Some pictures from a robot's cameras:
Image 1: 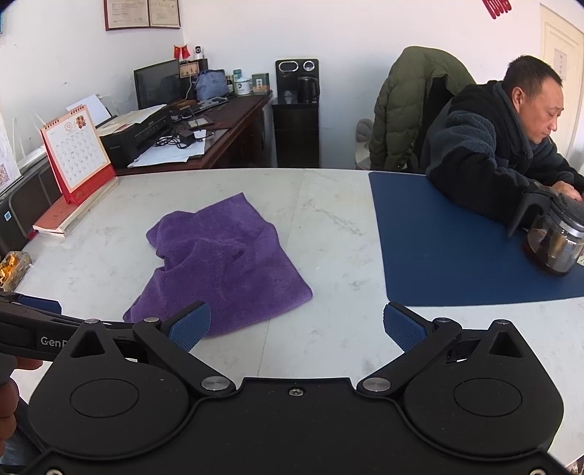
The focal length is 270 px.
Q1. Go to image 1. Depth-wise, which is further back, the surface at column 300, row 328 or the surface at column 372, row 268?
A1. The surface at column 372, row 268.

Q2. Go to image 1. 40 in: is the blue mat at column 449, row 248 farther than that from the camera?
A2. No.

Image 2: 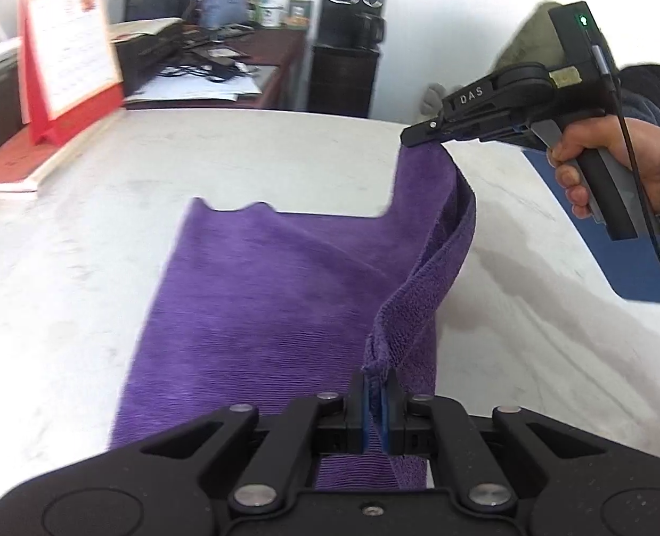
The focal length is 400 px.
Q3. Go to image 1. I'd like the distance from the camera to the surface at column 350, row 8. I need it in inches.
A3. Approx. 53.9 in.

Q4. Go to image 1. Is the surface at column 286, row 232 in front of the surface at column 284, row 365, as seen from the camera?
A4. No.

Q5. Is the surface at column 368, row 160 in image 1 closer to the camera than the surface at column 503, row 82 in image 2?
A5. No.

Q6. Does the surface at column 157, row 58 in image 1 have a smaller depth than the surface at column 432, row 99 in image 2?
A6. Yes.

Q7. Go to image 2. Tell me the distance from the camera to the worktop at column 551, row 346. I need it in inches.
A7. Approx. 12.6 in.

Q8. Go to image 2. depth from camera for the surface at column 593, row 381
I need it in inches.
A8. Approx. 11.5 in.

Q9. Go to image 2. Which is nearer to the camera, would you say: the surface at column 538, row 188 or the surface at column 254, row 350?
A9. The surface at column 254, row 350.

